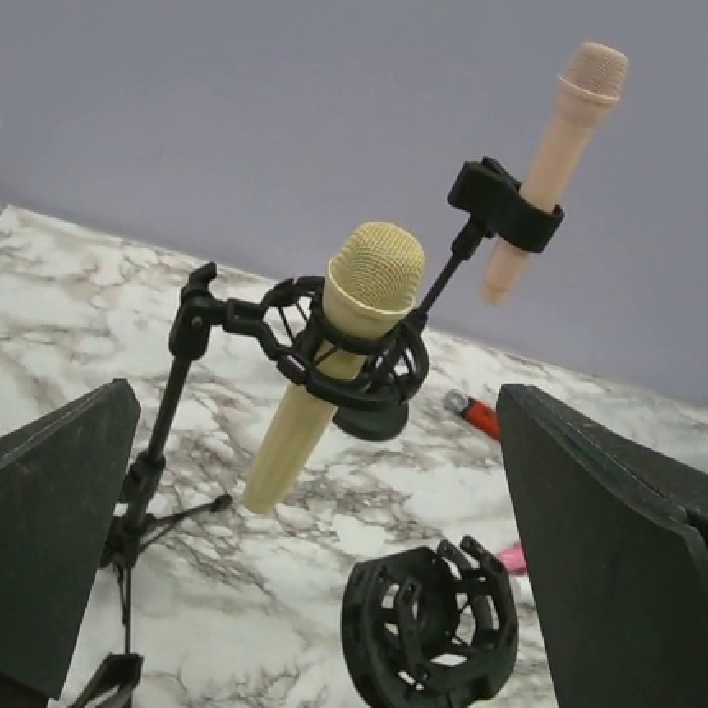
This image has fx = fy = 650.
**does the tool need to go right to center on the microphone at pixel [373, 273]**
yes

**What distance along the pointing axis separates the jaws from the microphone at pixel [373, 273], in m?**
About 0.142 metres.

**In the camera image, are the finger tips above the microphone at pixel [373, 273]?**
No.

